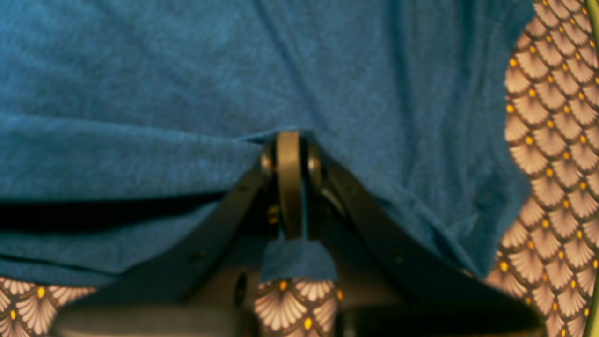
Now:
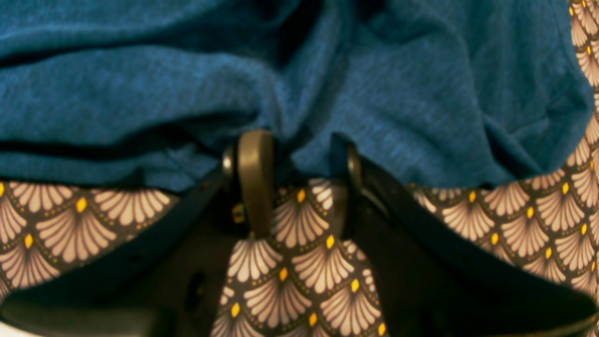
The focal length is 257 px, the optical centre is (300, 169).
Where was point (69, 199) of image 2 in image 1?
hidden
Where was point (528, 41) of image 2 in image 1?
[456, 151]
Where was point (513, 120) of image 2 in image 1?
[449, 215]
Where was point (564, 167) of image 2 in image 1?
[500, 249]
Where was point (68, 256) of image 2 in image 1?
out of view
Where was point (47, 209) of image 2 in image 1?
hidden
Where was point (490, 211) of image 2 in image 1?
hidden
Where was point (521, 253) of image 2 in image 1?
hidden
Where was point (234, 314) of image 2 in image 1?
out of view
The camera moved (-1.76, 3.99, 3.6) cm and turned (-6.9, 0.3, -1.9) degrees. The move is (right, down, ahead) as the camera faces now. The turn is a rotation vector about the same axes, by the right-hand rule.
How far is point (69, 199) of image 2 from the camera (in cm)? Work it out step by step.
Same point in image 1: hidden, so can't triangulate
Depth ≈ 11.3 cm
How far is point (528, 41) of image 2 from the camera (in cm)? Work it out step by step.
Same point in image 1: (456, 151)
Lens distortion: small
Corrected for the turn = (456, 151) rotated by (6.9, -0.3, 1.9) degrees = (457, 125)
Disparity in y = 125 − 41 = 84 px
Pixels from centre = 125 − 169 = -44 px
Depth = (focal length × move down − pixels from centre × move ahead) ÷ disparity = (257 × 3.99 − (-44) × 3.6) ÷ 84 = (1025.43 − (-158.4)) ÷ 84 = 1183.83 ÷ 84 = 14.1 cm
